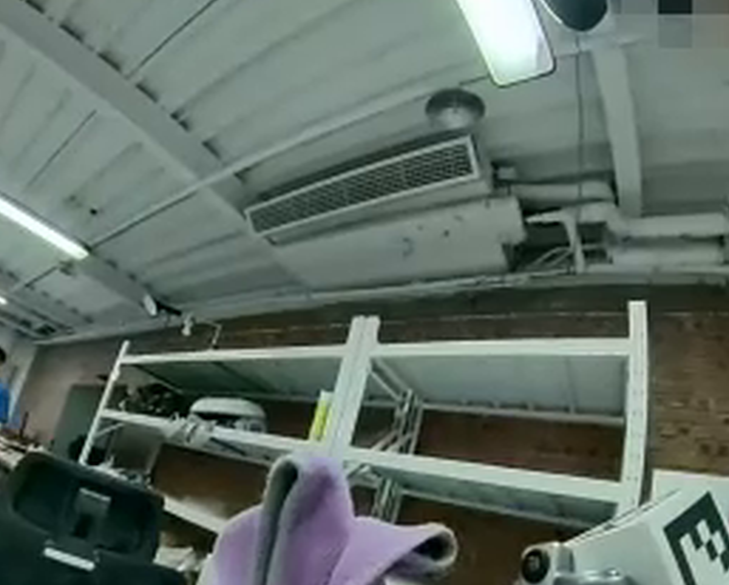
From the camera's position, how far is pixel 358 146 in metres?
2.334

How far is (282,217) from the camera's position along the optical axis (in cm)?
245.7

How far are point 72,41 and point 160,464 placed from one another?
9.335ft

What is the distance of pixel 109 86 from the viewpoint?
189.1 cm

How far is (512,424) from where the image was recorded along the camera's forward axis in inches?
79.04

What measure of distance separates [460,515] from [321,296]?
5.279 ft

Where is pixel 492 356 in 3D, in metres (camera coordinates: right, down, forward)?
(0.460, 0.214, 1.605)

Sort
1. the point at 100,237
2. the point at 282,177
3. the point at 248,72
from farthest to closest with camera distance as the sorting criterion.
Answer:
the point at 100,237
the point at 282,177
the point at 248,72

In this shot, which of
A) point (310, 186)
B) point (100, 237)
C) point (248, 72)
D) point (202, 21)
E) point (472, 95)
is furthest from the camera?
point (100, 237)

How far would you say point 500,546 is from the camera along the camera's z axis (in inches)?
67.42

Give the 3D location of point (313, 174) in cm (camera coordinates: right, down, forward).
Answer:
(-26.9, -68.2, 255.4)

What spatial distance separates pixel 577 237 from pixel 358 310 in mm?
1350

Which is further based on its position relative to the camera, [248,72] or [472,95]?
[248,72]

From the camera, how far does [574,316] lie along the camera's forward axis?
2.199 meters

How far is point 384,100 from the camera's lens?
5.971ft

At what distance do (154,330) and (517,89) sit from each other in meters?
3.692

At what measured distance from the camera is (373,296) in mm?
2778

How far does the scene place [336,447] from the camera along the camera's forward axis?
157.7 cm

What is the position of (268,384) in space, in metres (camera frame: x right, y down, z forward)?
(-0.562, 0.547, 2.522)

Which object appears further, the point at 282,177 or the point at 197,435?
the point at 282,177

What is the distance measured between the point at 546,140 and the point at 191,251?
2608 millimetres

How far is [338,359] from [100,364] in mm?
3419

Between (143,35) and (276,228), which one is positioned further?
(276,228)
